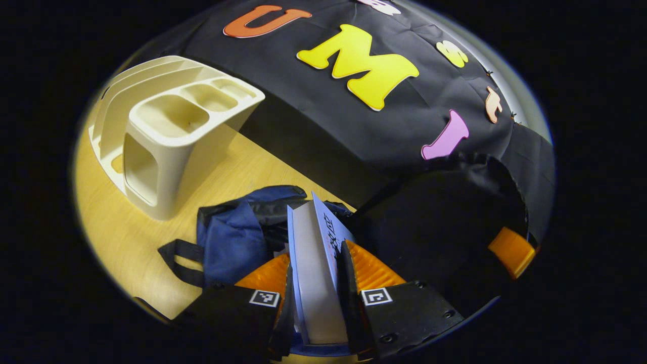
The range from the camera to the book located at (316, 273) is 4 inches.
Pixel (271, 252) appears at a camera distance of 8 inches.
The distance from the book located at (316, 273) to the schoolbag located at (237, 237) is 5 inches.
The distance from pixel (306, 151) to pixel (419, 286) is 19 inches.
